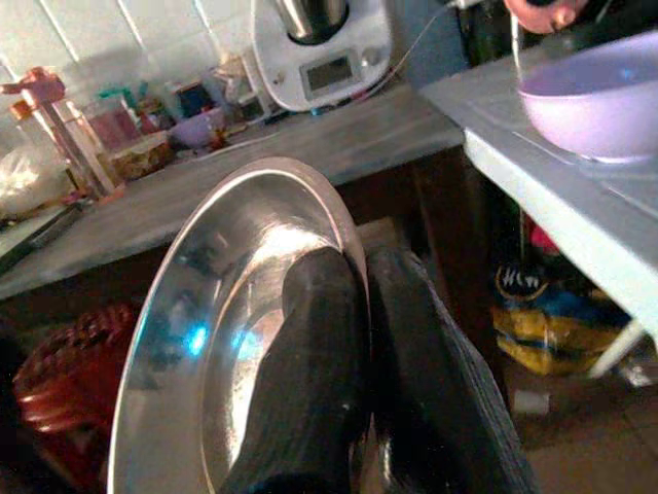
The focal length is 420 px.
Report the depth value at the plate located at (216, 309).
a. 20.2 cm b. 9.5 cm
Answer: a. 20.2 cm
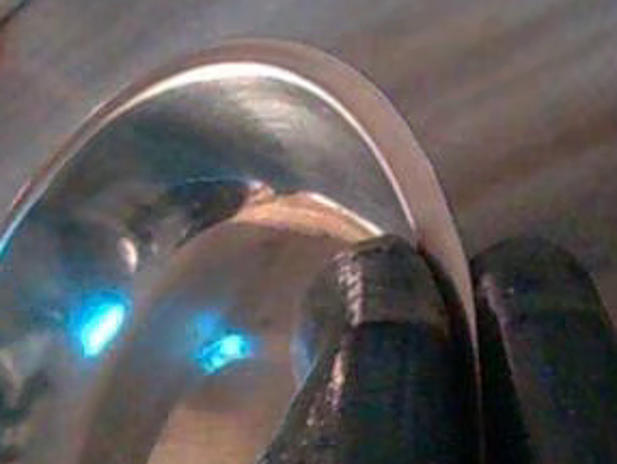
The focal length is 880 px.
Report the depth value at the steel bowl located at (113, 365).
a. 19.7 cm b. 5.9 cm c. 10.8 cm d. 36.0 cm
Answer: a. 19.7 cm
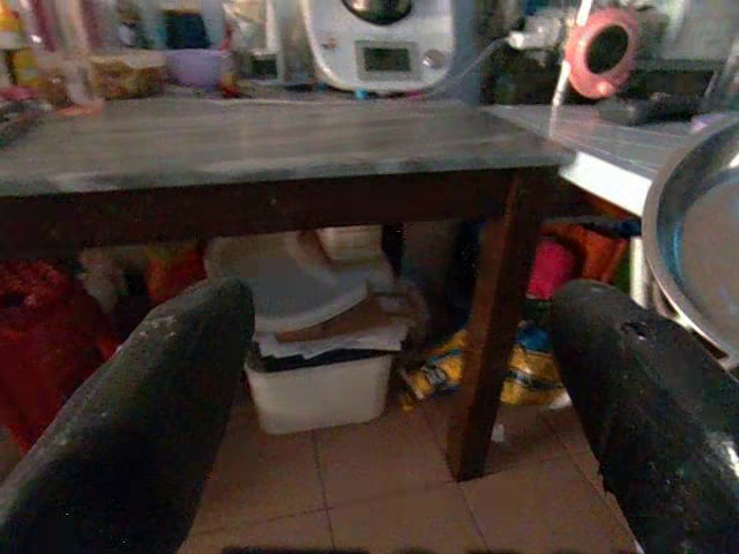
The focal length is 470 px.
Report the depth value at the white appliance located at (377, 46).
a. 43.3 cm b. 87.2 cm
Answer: b. 87.2 cm
